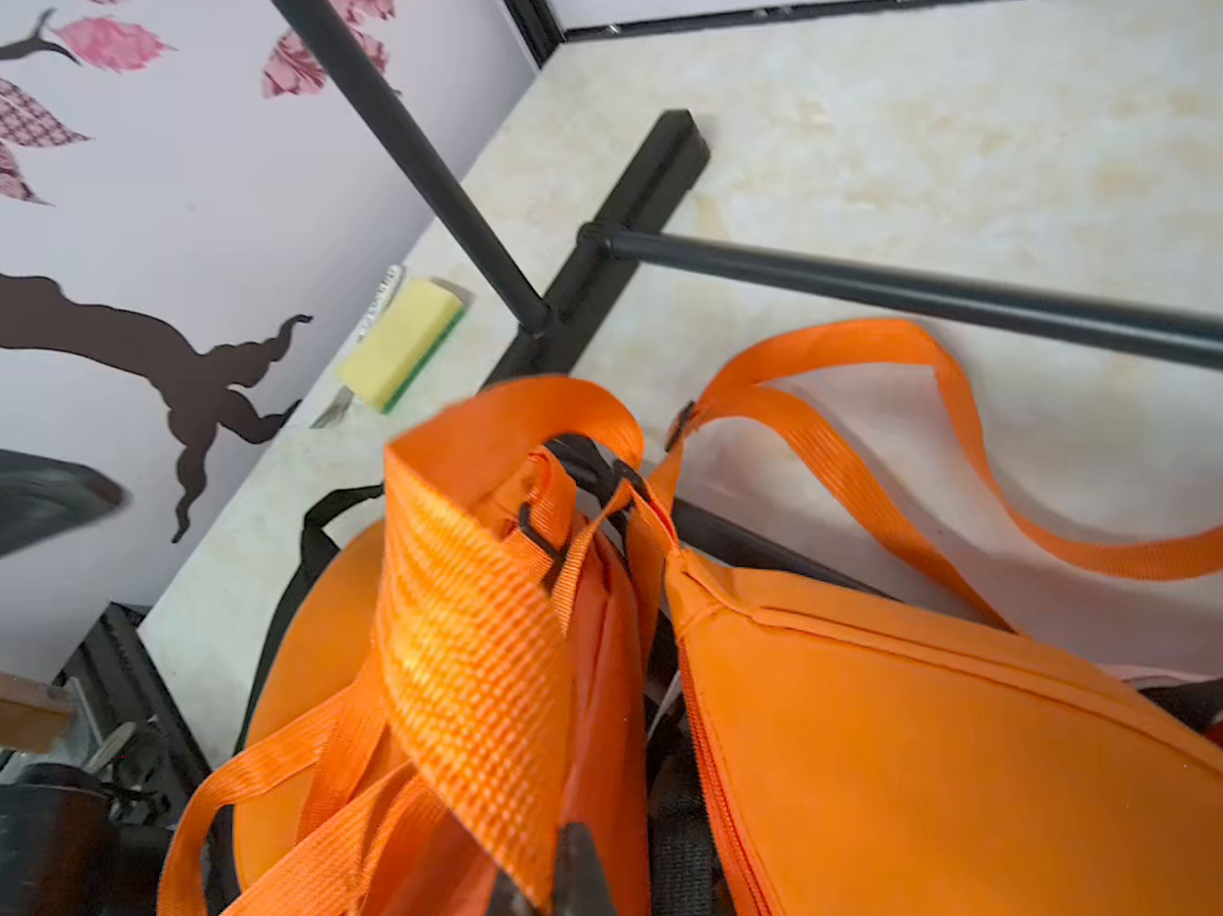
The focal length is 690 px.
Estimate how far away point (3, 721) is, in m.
0.58
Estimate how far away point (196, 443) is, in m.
0.69
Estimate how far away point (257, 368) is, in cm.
70.6
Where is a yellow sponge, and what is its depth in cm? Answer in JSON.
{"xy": [422, 311], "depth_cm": 60.6}
